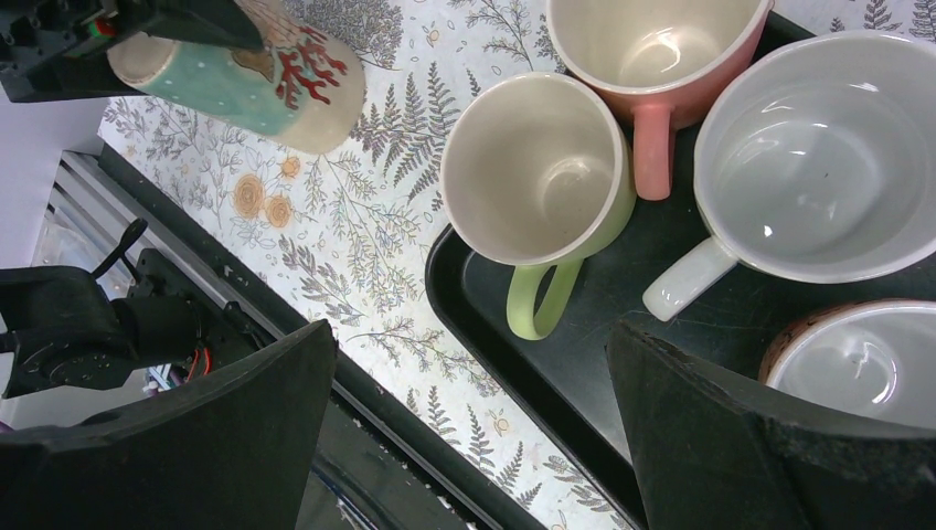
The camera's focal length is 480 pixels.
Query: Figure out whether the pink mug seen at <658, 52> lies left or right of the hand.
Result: Right
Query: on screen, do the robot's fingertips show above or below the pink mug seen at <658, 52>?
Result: Below
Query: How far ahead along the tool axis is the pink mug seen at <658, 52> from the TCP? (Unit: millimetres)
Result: 184 mm
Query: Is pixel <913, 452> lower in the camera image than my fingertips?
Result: Yes
